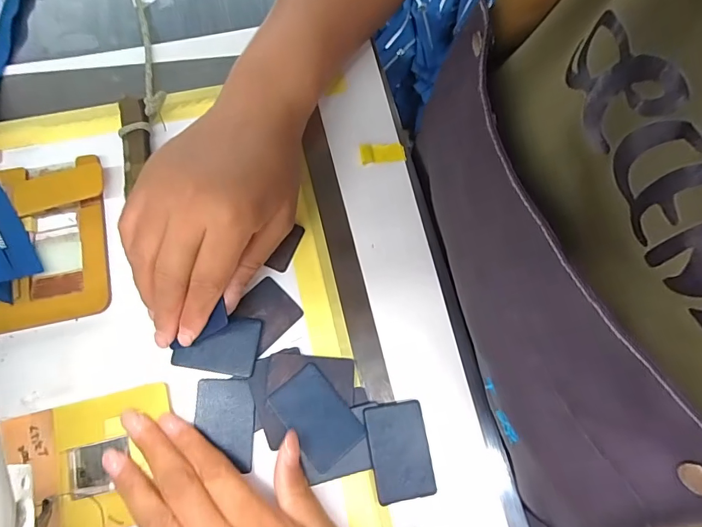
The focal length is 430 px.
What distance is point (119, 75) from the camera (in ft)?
1.024

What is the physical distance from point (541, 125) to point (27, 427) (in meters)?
0.313

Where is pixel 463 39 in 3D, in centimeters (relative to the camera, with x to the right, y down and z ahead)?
(6.0, -12.2, 24.2)

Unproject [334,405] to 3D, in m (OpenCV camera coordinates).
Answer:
(-0.011, 0.084, 0.251)

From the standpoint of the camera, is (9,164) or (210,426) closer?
(210,426)

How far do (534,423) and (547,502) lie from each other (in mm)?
43

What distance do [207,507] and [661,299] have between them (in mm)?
220

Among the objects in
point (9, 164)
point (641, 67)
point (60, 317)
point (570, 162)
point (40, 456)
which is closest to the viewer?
point (641, 67)

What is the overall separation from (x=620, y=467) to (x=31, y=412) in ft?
0.992

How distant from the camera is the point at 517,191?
189mm

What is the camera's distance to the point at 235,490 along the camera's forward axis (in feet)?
0.686

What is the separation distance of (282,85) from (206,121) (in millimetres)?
50

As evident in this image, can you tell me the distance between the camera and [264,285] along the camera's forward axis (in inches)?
10.77

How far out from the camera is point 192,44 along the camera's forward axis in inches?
12.96

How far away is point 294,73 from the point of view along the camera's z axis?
0.258 meters

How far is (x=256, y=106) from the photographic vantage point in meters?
0.241

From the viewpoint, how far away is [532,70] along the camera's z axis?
0.683 ft

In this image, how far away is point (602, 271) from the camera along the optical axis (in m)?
0.193

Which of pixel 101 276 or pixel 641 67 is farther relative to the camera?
pixel 101 276

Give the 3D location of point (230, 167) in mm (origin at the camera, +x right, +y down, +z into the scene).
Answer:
(-65, -51, 221)

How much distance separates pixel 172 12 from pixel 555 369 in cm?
37.7

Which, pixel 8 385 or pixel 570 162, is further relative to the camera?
pixel 8 385

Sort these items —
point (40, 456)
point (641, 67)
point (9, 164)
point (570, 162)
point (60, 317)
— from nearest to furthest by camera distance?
point (641, 67) → point (570, 162) → point (40, 456) → point (60, 317) → point (9, 164)
